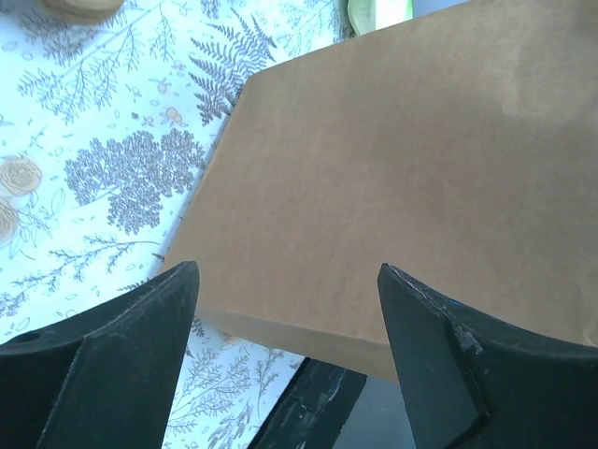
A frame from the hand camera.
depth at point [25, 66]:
28.0 centimetres
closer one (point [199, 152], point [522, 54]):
point [522, 54]
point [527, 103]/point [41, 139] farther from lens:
point [41, 139]
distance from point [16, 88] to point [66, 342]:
29.5 centimetres
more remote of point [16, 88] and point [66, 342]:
point [16, 88]
